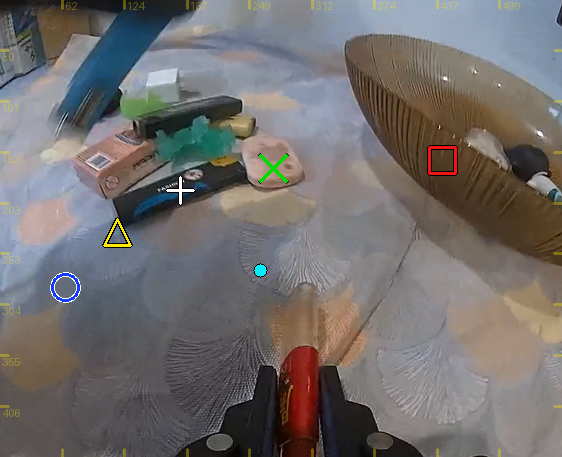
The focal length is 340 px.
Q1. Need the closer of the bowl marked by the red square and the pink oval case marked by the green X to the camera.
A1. For the bowl marked by the red square versus the pink oval case marked by the green X, closer to the camera is the bowl.

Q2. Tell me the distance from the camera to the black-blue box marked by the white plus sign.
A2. From the look of it, the black-blue box marked by the white plus sign is 18.8 centimetres from the camera.

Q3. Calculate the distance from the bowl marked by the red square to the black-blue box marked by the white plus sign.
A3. A straight line from the bowl marked by the red square to the black-blue box marked by the white plus sign would be 13.9 centimetres long.

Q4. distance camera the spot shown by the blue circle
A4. The camera depth at the spot shown by the blue circle is 15.0 centimetres.

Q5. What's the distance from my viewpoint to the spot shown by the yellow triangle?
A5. The distance from the camera to the spot shown by the yellow triangle is 17.7 centimetres.

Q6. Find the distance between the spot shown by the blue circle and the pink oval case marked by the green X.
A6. The straight-line distance between the spot shown by the blue circle and the pink oval case marked by the green X is 13.8 centimetres.

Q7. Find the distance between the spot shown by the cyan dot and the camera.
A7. Looking through the camera, the spot shown by the cyan dot is about 16.1 centimetres away.

